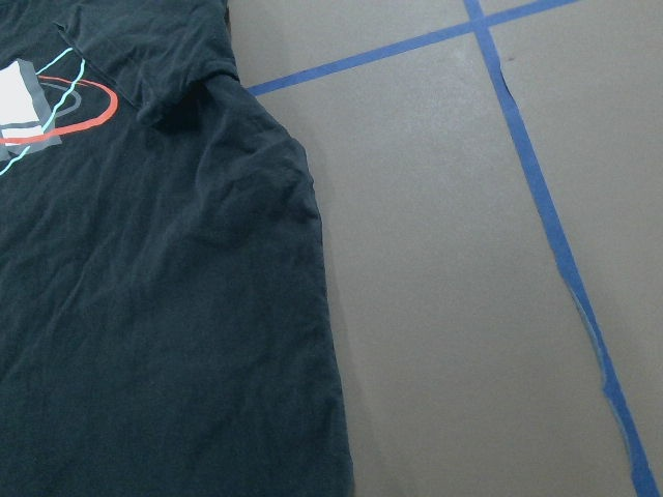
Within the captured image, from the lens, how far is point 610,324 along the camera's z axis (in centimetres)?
25.5

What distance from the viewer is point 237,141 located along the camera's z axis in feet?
1.10

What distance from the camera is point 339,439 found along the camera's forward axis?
255 millimetres

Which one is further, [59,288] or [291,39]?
[291,39]

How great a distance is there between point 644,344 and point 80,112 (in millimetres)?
439

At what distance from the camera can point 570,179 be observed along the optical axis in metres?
0.29

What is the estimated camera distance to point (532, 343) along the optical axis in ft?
0.85

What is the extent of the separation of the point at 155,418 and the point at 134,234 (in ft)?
0.43

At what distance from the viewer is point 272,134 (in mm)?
331

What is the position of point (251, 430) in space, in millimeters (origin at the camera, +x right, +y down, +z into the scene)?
(-47, 105, 275)

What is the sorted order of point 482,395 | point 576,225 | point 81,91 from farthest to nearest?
point 81,91
point 576,225
point 482,395

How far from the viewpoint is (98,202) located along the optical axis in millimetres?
362

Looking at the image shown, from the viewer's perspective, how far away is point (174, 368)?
0.986 feet

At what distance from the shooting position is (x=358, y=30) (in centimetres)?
36.8

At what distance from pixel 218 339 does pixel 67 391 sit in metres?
0.11

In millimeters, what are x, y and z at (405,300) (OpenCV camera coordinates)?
(43, 32, 284)

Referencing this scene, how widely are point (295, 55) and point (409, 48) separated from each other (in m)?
0.09

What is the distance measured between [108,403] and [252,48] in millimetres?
285

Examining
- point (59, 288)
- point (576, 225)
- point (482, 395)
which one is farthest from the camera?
point (59, 288)

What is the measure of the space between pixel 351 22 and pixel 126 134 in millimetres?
198

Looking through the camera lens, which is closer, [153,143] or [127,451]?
[127,451]

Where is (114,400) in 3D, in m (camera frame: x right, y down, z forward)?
(-0.138, 0.097, 0.302)
